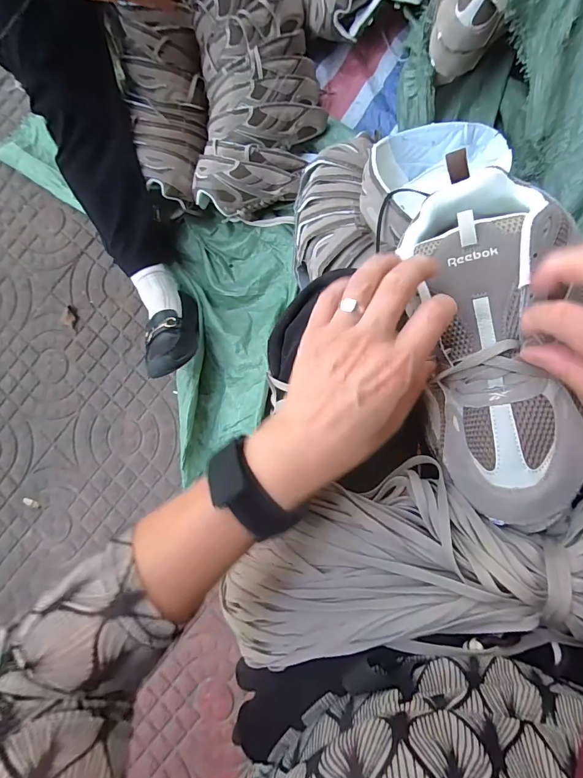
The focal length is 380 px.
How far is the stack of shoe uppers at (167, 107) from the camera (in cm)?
74.2
